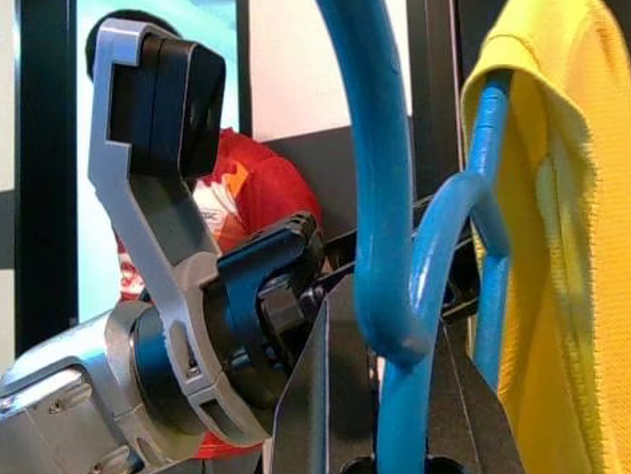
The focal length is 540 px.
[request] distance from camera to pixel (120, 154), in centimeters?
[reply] 15.8 cm
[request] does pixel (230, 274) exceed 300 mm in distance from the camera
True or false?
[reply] False
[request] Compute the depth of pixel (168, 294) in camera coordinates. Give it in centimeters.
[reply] 16.8 cm
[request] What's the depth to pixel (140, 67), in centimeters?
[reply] 15.4 cm
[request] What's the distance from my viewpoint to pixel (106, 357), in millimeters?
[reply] 182 mm
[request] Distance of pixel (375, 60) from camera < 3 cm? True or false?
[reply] False
